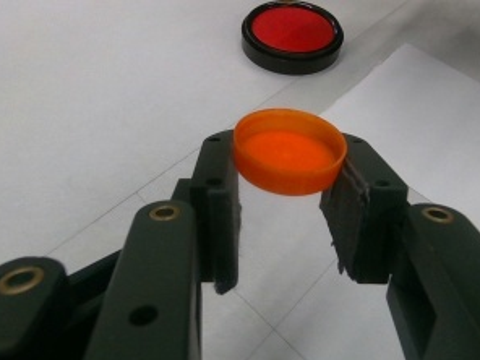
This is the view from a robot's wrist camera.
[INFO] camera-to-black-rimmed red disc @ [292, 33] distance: 23.3 cm
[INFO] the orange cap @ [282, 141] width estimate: 3.3 cm
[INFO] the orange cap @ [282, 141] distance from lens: 10.8 cm
